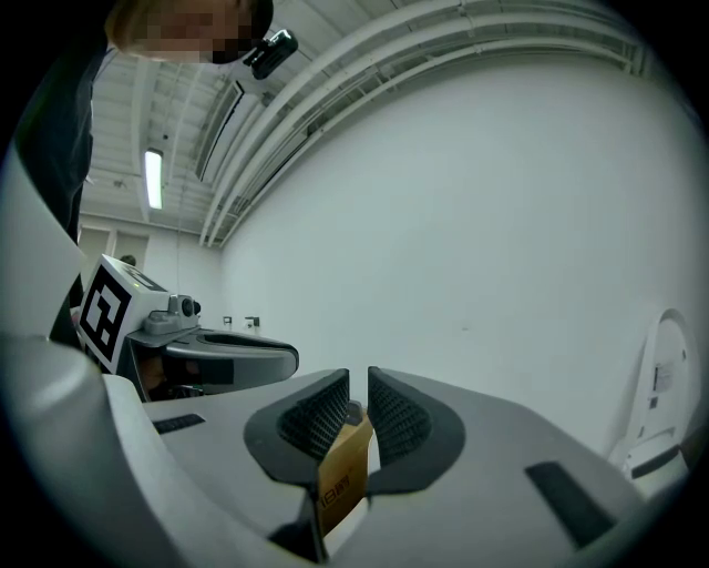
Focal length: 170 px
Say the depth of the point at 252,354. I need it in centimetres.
10.6 cm
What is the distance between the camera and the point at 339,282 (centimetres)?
92.3 cm
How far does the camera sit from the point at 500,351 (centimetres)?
45.7 cm
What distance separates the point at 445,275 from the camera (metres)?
0.604 m
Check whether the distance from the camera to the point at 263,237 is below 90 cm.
no
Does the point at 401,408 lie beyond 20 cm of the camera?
no
